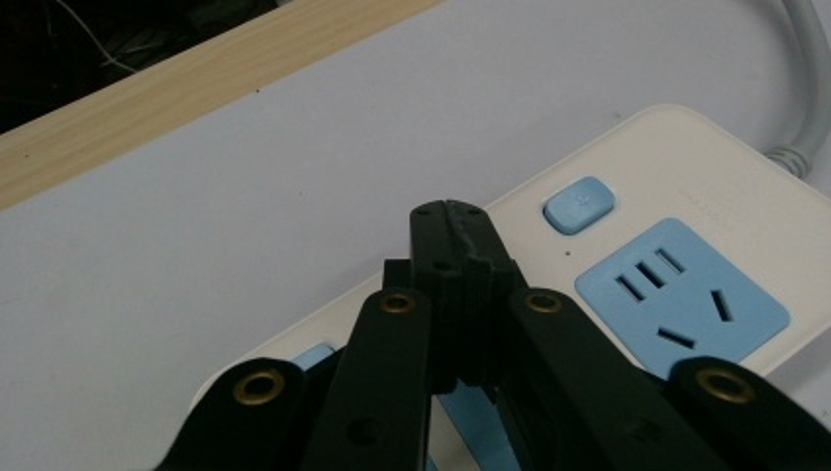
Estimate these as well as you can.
distance camera the power strip
Report lengths in centimeters.
Maybe 10.9cm.
Tell me how wide the small blue button @ x=581, y=203 is. Report lengths in centimeters.
Approximately 1.2cm.
Guess how far the small blue button @ x=581, y=203 is from the lens. Report lengths in centimeters.
About 11.5cm.
